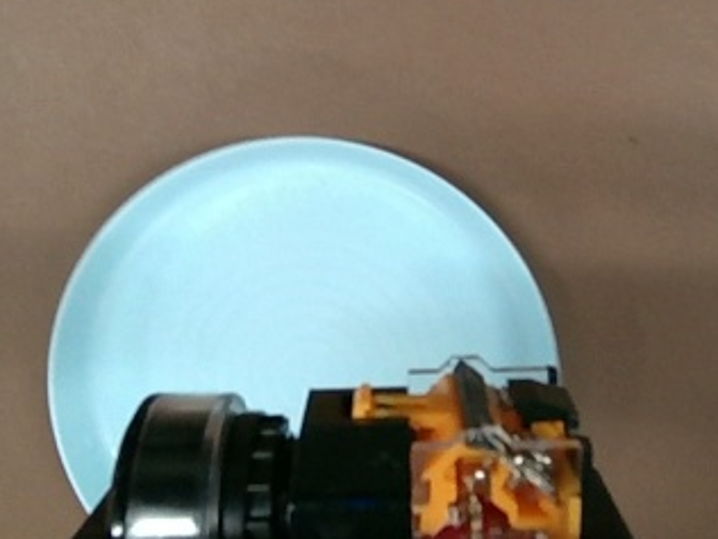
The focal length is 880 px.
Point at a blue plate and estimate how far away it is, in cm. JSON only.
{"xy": [282, 267], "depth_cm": 32.6}
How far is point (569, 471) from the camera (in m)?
0.125
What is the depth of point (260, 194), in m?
0.321
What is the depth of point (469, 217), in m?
0.316
